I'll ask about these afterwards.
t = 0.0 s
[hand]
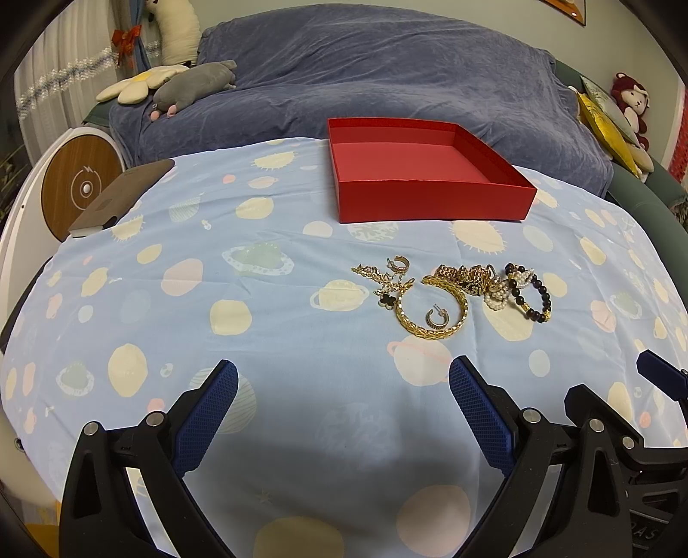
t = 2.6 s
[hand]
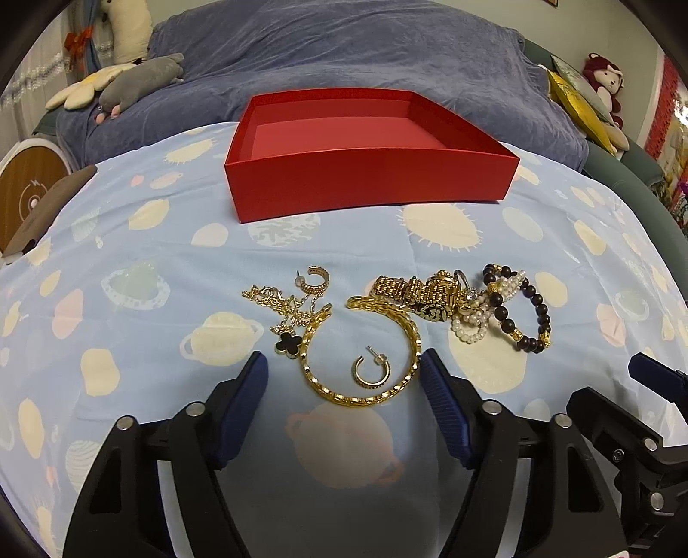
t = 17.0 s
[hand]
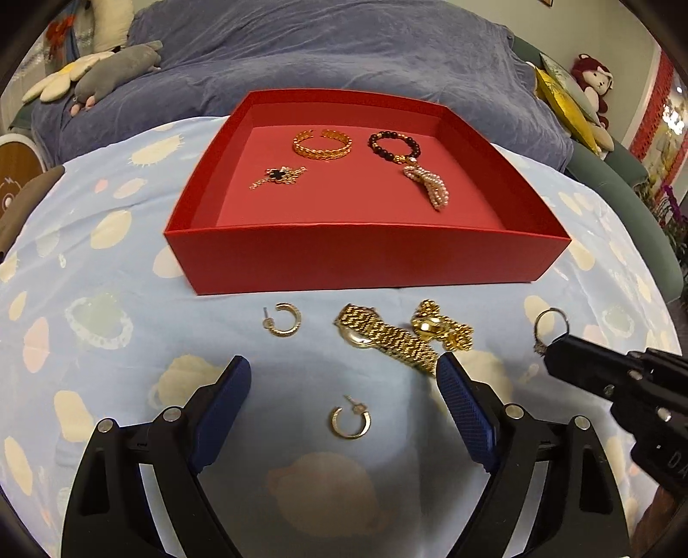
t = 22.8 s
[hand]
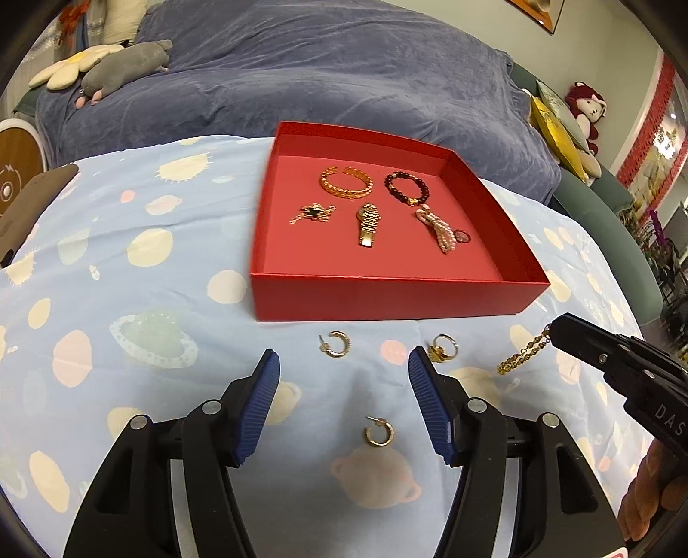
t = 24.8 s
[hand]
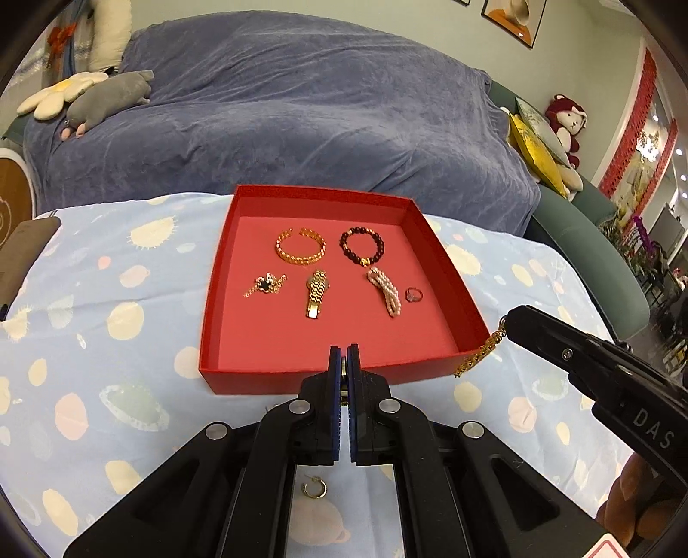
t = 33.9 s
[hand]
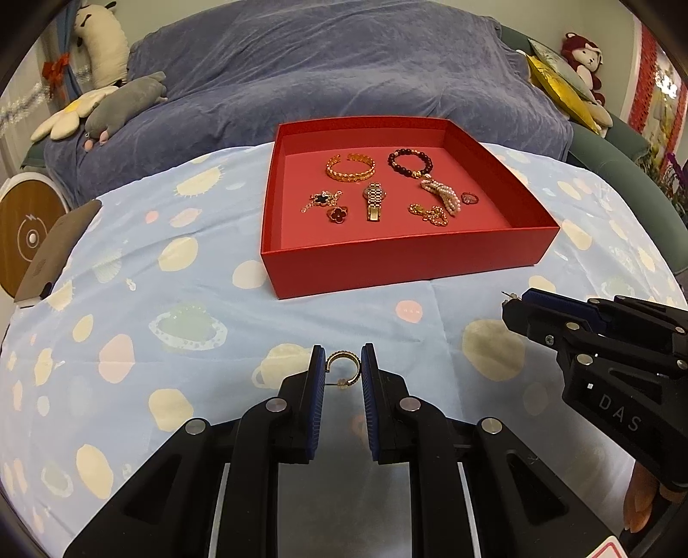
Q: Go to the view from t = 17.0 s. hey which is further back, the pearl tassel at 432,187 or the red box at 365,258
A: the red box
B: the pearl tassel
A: B
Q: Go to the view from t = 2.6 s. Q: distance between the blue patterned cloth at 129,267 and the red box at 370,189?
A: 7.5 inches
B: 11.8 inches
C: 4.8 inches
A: A
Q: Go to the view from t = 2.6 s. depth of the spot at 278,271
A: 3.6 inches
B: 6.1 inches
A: B
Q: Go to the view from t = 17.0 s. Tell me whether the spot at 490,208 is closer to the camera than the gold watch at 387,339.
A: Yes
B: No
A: B
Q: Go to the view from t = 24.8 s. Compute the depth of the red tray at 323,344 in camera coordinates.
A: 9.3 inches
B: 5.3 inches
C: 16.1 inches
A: A
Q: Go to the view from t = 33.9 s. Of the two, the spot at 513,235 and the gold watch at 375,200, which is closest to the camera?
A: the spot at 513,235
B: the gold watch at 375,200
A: A
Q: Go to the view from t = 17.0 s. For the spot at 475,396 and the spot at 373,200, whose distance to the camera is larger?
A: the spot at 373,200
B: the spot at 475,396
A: A
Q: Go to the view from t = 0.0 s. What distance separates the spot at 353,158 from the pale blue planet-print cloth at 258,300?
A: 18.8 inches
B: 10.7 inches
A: B
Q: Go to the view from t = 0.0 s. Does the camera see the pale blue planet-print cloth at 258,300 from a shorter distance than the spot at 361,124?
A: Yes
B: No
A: A
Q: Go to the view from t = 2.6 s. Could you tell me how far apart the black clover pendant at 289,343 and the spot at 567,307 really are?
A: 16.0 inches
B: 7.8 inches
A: B
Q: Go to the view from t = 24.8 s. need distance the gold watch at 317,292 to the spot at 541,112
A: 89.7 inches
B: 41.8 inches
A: A
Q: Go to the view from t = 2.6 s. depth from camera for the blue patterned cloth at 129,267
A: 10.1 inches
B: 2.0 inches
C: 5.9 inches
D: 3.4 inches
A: C
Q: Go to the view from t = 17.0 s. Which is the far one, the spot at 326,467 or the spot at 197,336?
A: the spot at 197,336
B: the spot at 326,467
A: A
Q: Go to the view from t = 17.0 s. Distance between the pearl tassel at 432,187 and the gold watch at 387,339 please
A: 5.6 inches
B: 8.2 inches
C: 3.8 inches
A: A
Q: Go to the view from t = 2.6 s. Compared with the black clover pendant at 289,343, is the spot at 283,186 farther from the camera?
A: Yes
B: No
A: A
